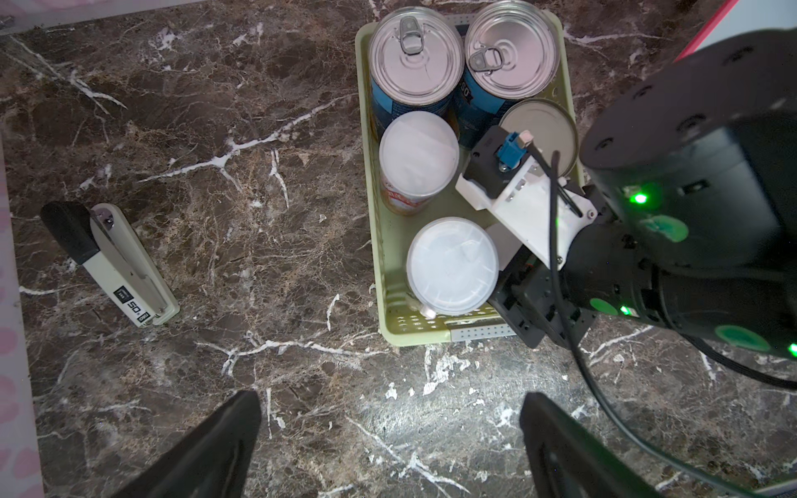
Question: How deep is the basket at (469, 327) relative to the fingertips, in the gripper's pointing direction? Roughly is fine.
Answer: 14 cm

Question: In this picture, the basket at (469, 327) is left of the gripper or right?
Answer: right

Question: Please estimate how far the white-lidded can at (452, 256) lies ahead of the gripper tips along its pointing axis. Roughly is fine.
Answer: 12 cm

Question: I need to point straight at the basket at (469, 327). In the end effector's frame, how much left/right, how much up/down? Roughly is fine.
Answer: 7 cm to the right, 9 cm down

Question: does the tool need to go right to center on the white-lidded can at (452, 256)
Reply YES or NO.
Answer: YES

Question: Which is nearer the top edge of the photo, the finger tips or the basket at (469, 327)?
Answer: the basket at (469, 327)

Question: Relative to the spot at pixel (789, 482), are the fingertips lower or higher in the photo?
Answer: higher

